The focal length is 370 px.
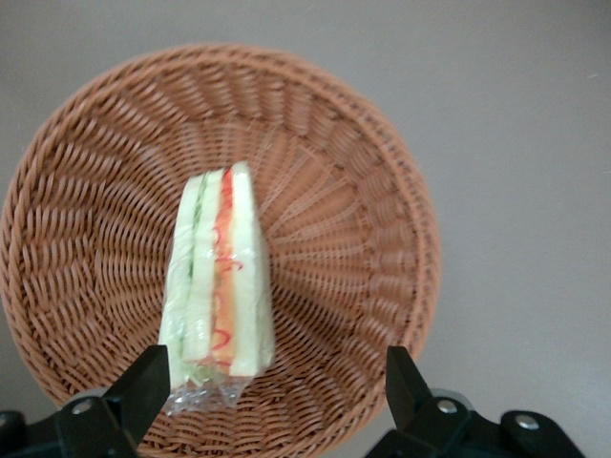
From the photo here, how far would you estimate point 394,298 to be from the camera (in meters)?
0.27

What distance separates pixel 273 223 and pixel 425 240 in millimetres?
112

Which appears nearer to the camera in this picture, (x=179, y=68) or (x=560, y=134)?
(x=179, y=68)

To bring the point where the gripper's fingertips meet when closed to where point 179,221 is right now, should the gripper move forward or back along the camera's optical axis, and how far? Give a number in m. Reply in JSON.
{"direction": "forward", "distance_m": 0.072}

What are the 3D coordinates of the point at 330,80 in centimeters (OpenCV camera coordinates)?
(1.4, -9.8, 23.6)

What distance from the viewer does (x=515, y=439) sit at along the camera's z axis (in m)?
0.09

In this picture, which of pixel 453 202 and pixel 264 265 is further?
pixel 453 202

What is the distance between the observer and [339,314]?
29.3 cm

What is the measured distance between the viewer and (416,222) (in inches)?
9.61

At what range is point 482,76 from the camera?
0.30m

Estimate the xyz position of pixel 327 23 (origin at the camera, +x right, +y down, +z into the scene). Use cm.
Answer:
(1.6, -16.6, 29.0)

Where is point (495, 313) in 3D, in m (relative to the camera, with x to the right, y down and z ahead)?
(0.161, 0.068, 0.315)

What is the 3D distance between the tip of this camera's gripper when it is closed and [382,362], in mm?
121

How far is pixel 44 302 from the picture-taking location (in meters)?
0.26

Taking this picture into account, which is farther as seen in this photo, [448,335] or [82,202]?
[448,335]

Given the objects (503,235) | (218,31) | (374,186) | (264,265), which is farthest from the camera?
(503,235)

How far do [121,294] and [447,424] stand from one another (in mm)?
264

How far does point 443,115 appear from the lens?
0.982 feet

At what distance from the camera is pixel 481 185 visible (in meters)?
0.30

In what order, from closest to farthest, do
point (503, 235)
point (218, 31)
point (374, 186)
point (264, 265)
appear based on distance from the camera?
point (264, 265), point (374, 186), point (218, 31), point (503, 235)

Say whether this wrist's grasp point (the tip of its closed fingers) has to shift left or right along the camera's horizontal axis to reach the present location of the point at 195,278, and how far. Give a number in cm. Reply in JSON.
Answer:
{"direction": "left", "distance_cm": 5.0}

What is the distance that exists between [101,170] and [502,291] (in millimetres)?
334

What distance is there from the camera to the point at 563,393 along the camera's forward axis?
0.32 m

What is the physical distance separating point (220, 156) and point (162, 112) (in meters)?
0.05

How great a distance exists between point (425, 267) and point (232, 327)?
13.3cm

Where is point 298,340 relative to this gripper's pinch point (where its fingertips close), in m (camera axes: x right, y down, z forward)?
(0.004, 0.032, 0.131)

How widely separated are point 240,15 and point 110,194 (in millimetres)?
171
